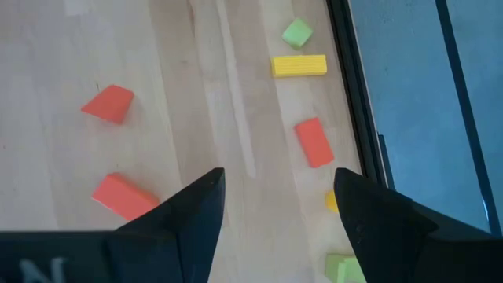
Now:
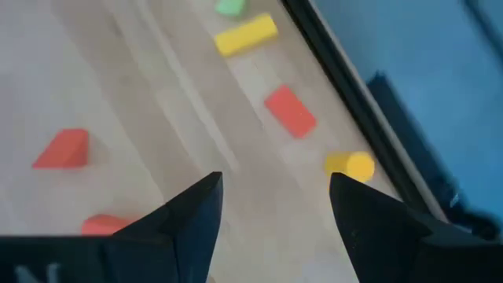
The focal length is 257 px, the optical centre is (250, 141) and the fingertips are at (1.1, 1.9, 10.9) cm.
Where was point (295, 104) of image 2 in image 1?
[320, 138]
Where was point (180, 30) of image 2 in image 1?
[246, 38]
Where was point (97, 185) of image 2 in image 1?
[126, 145]
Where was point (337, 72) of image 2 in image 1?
[362, 121]
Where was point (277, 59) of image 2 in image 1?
[317, 94]
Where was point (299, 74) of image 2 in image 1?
[331, 114]
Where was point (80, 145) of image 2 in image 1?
[123, 105]
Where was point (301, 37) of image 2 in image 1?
[342, 84]
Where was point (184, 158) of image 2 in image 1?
[210, 149]
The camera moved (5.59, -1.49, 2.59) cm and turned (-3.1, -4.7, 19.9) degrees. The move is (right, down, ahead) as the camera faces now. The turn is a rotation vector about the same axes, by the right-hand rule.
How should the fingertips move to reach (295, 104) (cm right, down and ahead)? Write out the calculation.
Match in image 1: (320, 138)
Lens distortion: small
Corrected for the turn = (320, 138) rotated by (3.1, 4.7, -19.9) degrees = (335, 96)
Parallax in x = 335 - 295 = 40 px
Pixels from centre = 335 - 250 = 85 px
Depth = (focal length * move right - pixels from centre * move ahead) / parallax = (257 * 5.59 - 85 * 2.59) / 40 = (1436.63 - 220.15) / 40 = 1216.48 / 40 = 30.4 cm
Right of the camera = (x - centre x) * depth / focal length = (295 - 250) * 30.4 / 257 = 5.3 cm
Down from the camera = (y - centre y) * depth / focal length = (104 - 141) * 30.4 / 257 = -4.4 cm
From the fingertips = (right, down, depth) - fingertips = (5.3, -4.4, 30.4) - (1.1, 1.9, 10.9) = (4.2, -6.3, 19.5) cm
Is that point where the fingertips would close? no
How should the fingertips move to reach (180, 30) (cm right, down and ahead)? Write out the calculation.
Match in image 1: (246, 38)
Lens distortion: small
Corrected for the turn = (246, 38) rotated by (3.1, 4.7, -19.9) degrees = (229, 26)
Parallax in x = 229 - 180 = 49 px
Pixels from centre = 229 - 250 = -21 px
Depth = (focal length * move right - pixels from centre * move ahead) / parallax = (257 * 5.59 - (-21) * 2.59) / 49 = (1436.63 - (-54.39)) / 49 = 1491.02 / 49 = 30.4 cm
Right of the camera = (x - centre x) * depth / focal length = (180 - 250) * 30.4 / 257 = -8.3 cm
Down from the camera = (y - centre y) * depth / focal length = (30 - 141) * 30.4 / 257 = -13.1 cm
From the fingertips = (right, down, depth) - fingertips = (-8.3, -13.1, 30.4) - (1.1, 1.9, 10.9) = (-9.4, -15.0, 19.5) cm
Is that point where the fingertips would close? no
